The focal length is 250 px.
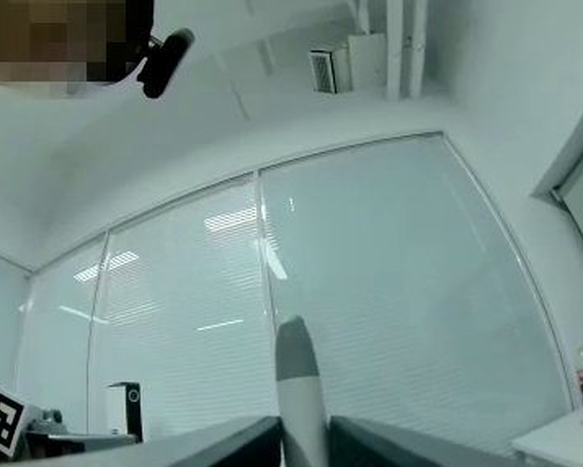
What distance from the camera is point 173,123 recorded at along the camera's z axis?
2205 millimetres

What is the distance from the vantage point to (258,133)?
171.3 centimetres

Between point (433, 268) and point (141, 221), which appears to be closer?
point (433, 268)

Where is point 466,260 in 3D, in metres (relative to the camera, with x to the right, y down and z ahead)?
(0.734, 0.079, 0.902)

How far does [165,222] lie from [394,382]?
1488 millimetres

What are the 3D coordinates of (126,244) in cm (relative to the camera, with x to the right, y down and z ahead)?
(-106.2, 2.1, 148.6)

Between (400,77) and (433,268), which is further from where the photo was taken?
(400,77)

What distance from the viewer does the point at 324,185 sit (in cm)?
131.4

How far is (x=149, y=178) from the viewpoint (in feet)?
5.916

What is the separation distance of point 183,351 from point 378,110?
1.796 m

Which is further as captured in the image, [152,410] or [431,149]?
[431,149]

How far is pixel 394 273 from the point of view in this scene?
0.954 m

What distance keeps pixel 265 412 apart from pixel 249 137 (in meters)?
1.620

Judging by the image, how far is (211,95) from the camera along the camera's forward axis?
2278 mm

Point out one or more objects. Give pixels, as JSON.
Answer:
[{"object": "white handle", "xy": [298, 422]}]

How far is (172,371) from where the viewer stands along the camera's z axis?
93.9cm

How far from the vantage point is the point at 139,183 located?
181.0 centimetres

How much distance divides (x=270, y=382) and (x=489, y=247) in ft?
3.603
